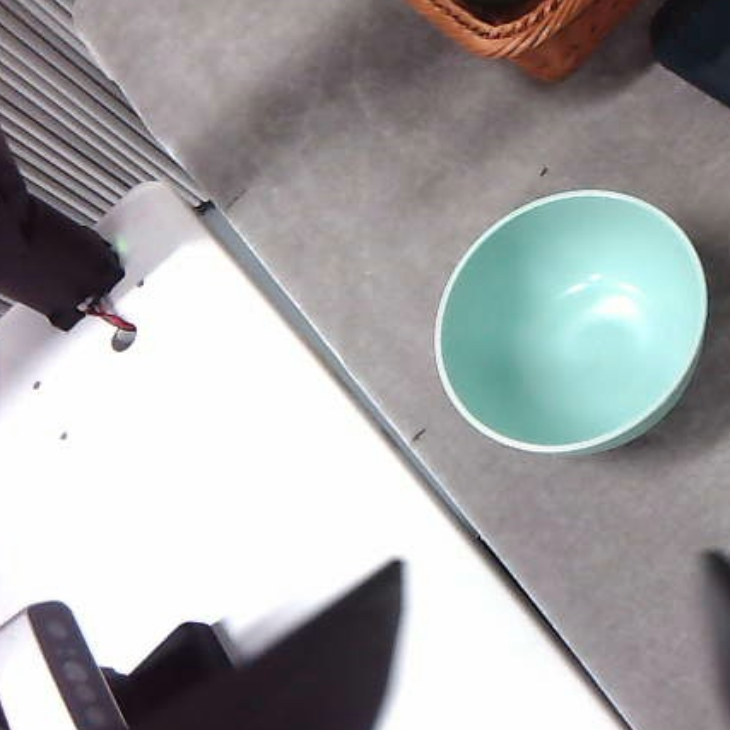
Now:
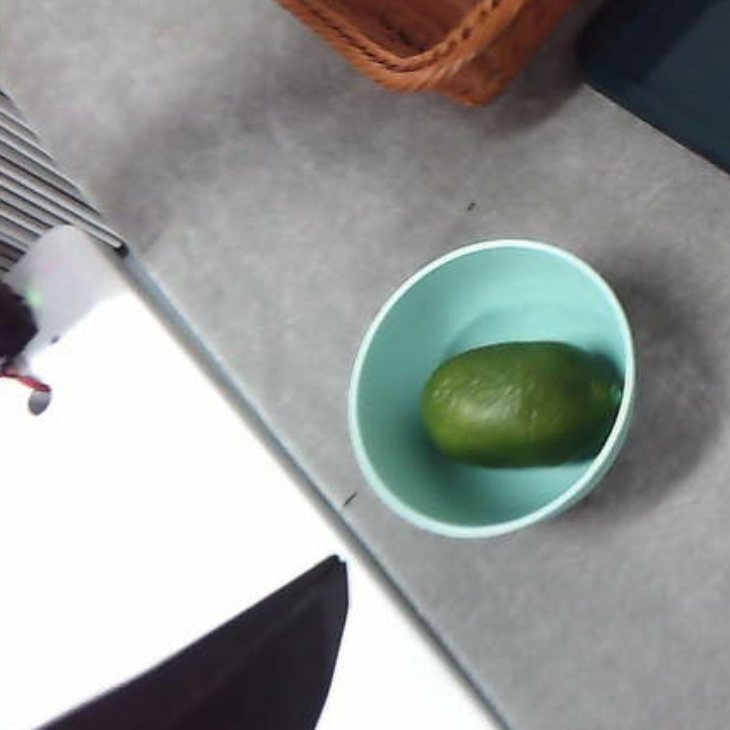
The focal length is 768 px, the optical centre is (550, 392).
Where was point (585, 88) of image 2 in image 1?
[657, 67]
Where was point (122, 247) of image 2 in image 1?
[202, 205]
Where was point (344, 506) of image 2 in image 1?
[412, 441]
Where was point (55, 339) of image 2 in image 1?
[140, 283]
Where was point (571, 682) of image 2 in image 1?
[626, 605]
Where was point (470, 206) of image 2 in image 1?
[543, 171]
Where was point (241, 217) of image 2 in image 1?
[324, 178]
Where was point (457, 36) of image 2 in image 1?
[545, 8]
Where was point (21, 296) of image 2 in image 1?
[110, 243]
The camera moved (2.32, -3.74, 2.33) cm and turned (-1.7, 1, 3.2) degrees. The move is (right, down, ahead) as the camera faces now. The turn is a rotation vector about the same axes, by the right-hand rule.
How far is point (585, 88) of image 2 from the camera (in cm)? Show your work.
Same point in image 1: (657, 67)
Lens distortion: small
Without the rotation = (657, 67) rotated by (1.7, -1, -3.2) degrees = (626, 35)
Shift in y = 35 - 88 = -53 px
Pixels from centre = 35 - 392 = -357 px
Depth = (focal length * move down - pixels from centre * move ahead) / shift = (768 * (-3.74) - (-357) * 2.33) / (-53) = (-2872.32 - (-831.81)) / (-53) = -2040.51 / (-53) = 38.5 cm
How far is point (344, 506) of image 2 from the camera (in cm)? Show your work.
Same point in image 1: (412, 441)
Lens distortion: small
Without the rotation = (412, 441) rotated by (1.7, -1, -3.2) degrees = (401, 426)
Shift in y = 426 - 506 = -80 px
Pixels from centre = 426 - 392 = 34 px
Depth = (focal length * move down - pixels from centre * move ahead) / shift = (768 * (-3.74) - 34 * 2.33) / (-80) = (-2872.32 - 79.22) / (-80) = -2951.54 / (-80) = 36.9 cm
